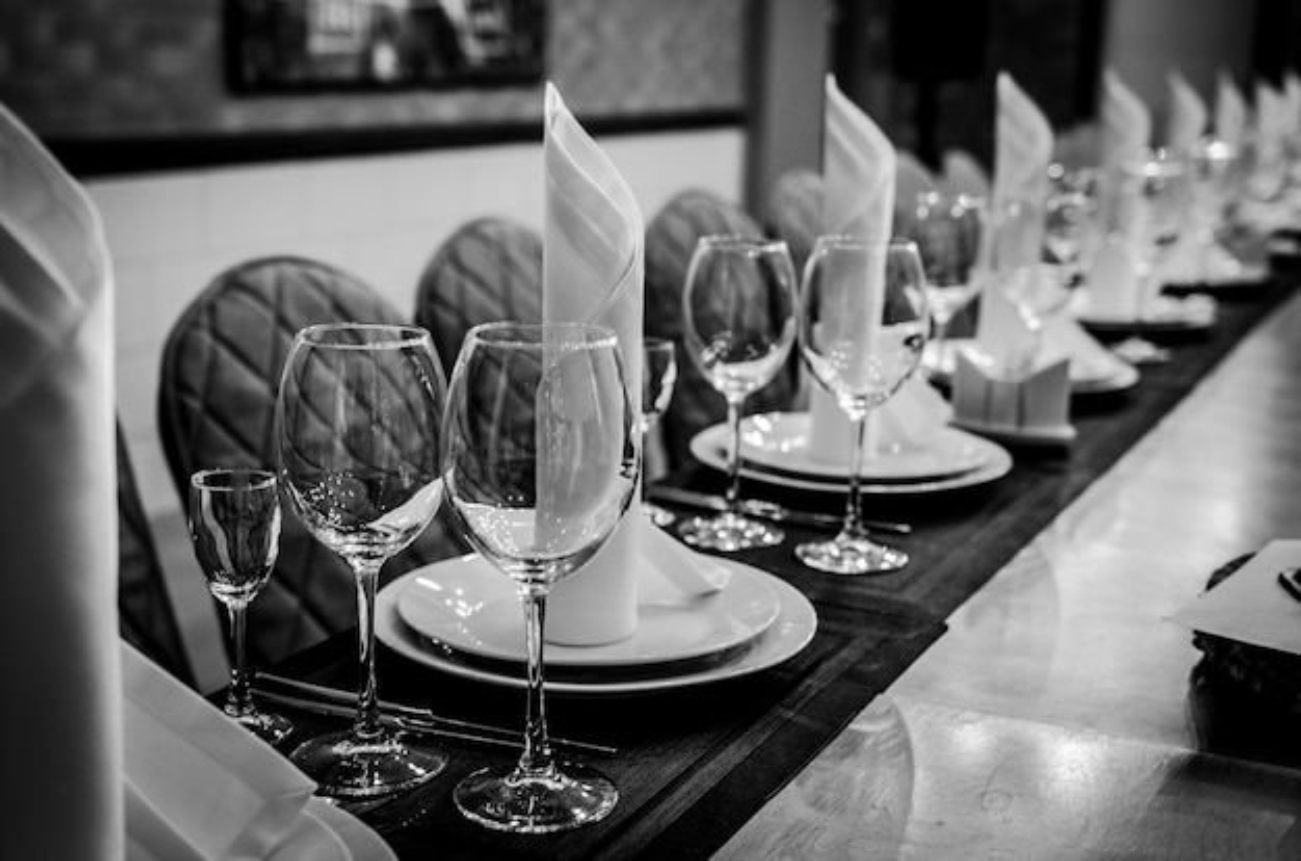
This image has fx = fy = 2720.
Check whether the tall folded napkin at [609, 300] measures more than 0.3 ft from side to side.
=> no
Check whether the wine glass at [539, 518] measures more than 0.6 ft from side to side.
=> no
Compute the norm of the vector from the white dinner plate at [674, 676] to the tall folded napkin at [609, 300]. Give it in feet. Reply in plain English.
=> The Euclidean distance from the white dinner plate at [674, 676] to the tall folded napkin at [609, 300] measures 0.7 ft.
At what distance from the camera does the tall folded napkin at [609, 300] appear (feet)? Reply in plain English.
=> From where the picture was taken, the tall folded napkin at [609, 300] is about 4.8 ft away.
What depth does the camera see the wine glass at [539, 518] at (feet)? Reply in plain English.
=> The distance from the camera to the wine glass at [539, 518] is 4.2 ft.
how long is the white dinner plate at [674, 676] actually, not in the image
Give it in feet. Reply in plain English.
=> Measured along its longest side, the white dinner plate at [674, 676] is about 0.8 ft.
